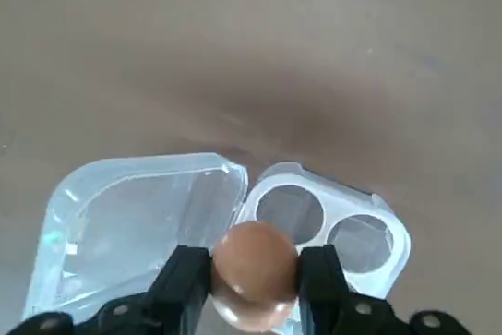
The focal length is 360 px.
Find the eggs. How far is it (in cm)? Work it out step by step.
Location: (254, 280)
Opposite edges: (254, 221), (254, 332)
Span in the image = 332 − 221 = 111 px
Actual span ≈ 4.1 cm
Distance from the camera = focal length × actual span / span in the image = 360 × 4.1 / 111 = 13.3 cm
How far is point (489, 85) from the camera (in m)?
0.219
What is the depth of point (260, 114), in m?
0.232
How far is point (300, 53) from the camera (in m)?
0.221
